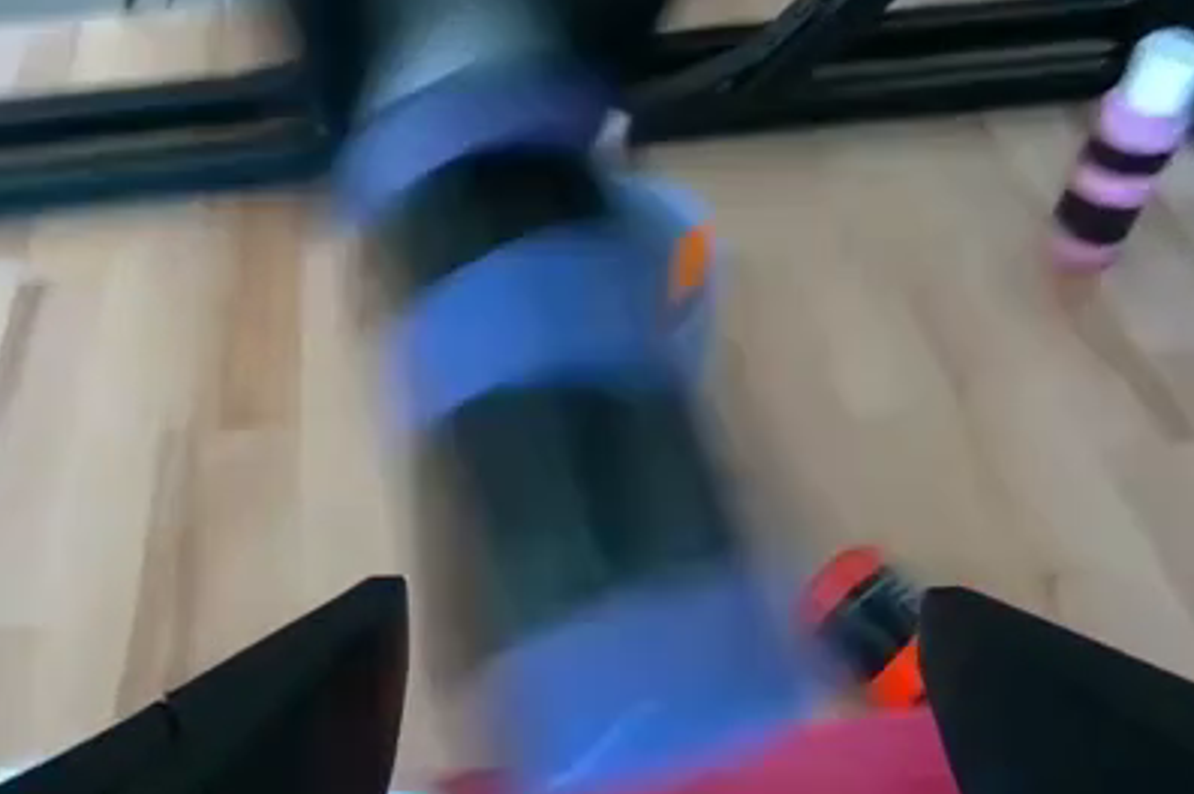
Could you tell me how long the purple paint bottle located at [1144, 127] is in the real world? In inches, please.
roughly 4.1 in
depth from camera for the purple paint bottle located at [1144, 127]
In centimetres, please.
roughly 38.5 cm
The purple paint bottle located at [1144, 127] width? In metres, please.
roughly 0.030 m
